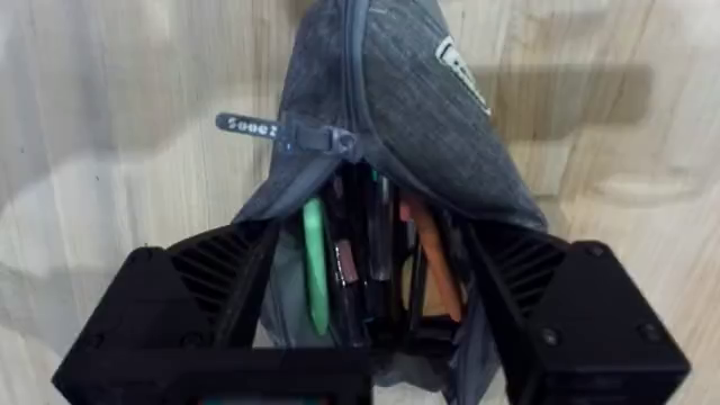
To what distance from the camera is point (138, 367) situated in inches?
4.00

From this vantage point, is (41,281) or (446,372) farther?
(41,281)

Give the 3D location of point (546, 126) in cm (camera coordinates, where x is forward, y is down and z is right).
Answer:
(22.4, -3.8, 9.9)

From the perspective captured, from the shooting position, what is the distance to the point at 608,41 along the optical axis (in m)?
0.205

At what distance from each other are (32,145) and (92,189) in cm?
4.8

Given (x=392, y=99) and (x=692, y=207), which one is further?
(x=692, y=207)

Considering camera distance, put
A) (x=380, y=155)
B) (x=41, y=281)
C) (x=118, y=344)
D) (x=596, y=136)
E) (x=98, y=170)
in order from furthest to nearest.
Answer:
(x=41, y=281) → (x=98, y=170) → (x=596, y=136) → (x=380, y=155) → (x=118, y=344)

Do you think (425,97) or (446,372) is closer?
(425,97)

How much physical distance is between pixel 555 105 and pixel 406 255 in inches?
4.58

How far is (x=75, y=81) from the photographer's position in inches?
10.10

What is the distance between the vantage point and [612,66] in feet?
0.686

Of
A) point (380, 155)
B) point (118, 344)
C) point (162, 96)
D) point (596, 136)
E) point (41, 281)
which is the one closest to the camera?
point (118, 344)

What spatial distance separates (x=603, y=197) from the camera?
0.763ft

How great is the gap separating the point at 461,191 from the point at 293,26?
0.129m

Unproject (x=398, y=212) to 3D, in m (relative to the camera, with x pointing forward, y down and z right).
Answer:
(0.231, 0.008, 0.019)

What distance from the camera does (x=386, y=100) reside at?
7.59 inches

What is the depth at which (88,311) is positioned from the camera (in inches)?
12.73

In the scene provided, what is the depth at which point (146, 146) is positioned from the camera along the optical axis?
0.868ft

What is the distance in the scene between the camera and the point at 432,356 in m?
0.253

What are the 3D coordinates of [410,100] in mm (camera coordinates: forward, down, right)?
(194, -45, 21)

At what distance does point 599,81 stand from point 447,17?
8.5 centimetres

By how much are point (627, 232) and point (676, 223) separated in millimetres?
26

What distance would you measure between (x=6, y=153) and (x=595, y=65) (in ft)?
1.227
